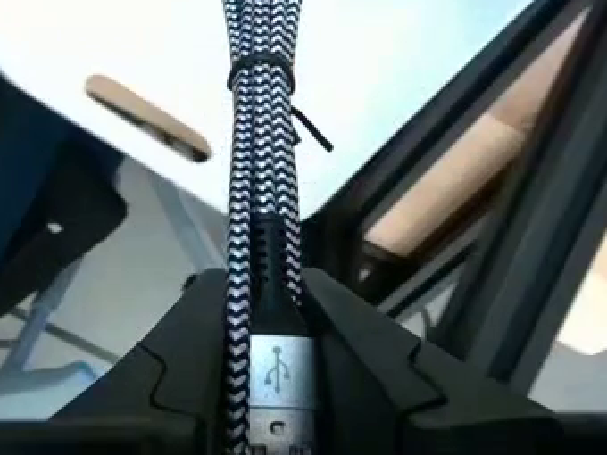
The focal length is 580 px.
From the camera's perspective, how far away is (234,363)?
0.083 meters

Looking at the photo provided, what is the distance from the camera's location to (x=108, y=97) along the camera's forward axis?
0.220 m

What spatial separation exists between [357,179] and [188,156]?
92mm

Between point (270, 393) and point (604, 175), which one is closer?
point (270, 393)

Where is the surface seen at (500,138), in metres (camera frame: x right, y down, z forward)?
(0.090, -0.042, 0.284)

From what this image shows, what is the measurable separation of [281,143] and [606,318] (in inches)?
12.21

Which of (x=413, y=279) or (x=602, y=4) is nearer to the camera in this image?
(x=602, y=4)

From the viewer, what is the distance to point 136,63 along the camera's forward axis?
0.238 m

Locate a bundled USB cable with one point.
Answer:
[256, 118]

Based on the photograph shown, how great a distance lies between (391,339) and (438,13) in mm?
184

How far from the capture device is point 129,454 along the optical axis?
0.034 m

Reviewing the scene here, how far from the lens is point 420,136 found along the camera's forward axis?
0.887ft

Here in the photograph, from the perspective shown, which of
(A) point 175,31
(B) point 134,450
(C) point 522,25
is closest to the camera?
(B) point 134,450

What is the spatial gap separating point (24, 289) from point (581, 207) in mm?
789

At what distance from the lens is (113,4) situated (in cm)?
24.8

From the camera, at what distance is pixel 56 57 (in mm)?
206

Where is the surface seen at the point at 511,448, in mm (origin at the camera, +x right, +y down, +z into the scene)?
(15, 16, 46)

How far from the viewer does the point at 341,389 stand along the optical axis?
0.080 meters
